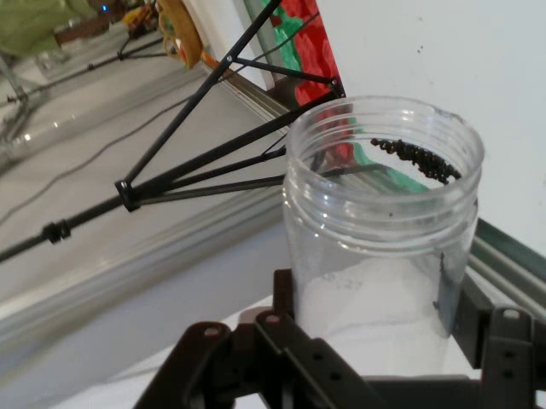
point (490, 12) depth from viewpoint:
417 millimeters
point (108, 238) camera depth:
1411 millimeters
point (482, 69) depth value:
463 millimeters
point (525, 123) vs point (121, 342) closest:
Point (525, 123)
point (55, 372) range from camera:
987 millimeters
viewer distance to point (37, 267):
1418 millimeters
